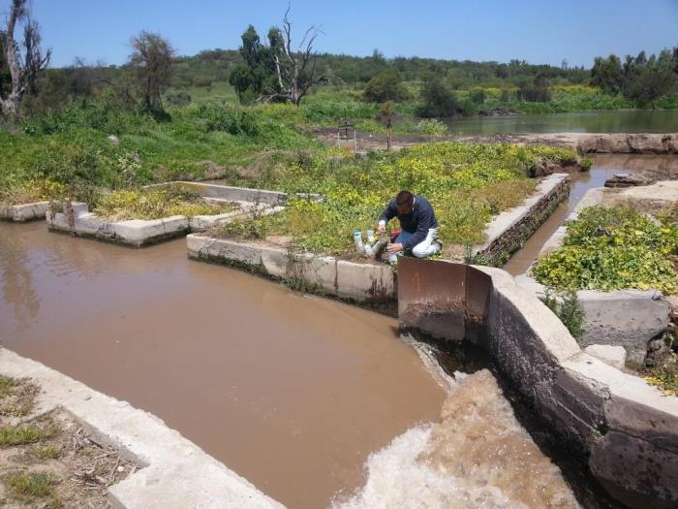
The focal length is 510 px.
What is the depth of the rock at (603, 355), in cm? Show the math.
Endpoints: (584, 348), (625, 365)
Physical size ≈ 34.7 cm
Size in the image = √((625 - 584)² + (365 - 348)²) = 44 px
Distance from the camera = focal length · physical size / size in the image = 510 · 34.7 / 44 = 402.2 cm
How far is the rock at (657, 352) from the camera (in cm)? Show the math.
Endpoints: (660, 335), (660, 365)
Physical size ≈ 28.4 cm
Size in the image = 365 - 335 = 30 px
Distance from the camera = focal length · physical size / size in the image = 510 · 28.4 / 30 = 482.8 cm
